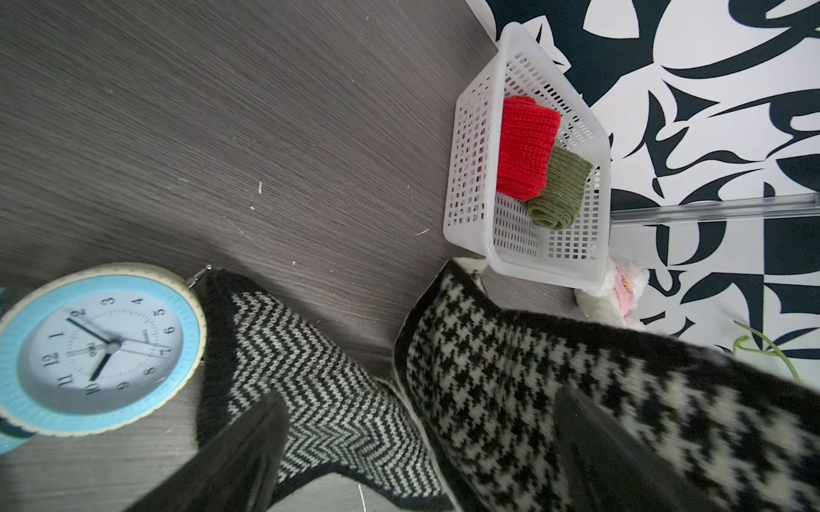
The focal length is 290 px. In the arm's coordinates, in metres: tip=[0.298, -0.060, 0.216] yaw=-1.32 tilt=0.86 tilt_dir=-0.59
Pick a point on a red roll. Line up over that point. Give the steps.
Red roll: at (525, 146)
Where the gripper would land: (271, 328)
Gap right in the image ≈ 0.297 m
Gap up in the image ≈ 0.194 m
Image right, in the arm's axes = (cos(yaw), sin(yaw)) = (cos(-1.32), sin(-1.32)) = (0.248, -0.969)
Image up, in the arm's axes = (-sin(yaw), cos(yaw)) = (0.969, 0.248)
Move = gap right × image right + gap up × image up = 0.297 × (0.248, -0.969) + 0.194 × (0.969, 0.248) = (0.262, -0.240) m
Goal = tip + move = (0.298, -0.060) + (0.262, -0.240) = (0.560, -0.300) m
Distance to move = √(0.262² + (-0.240)²) = 0.355 m
Already lined up (within 0.02 m)? 0.355 ≥ 0.02, so no
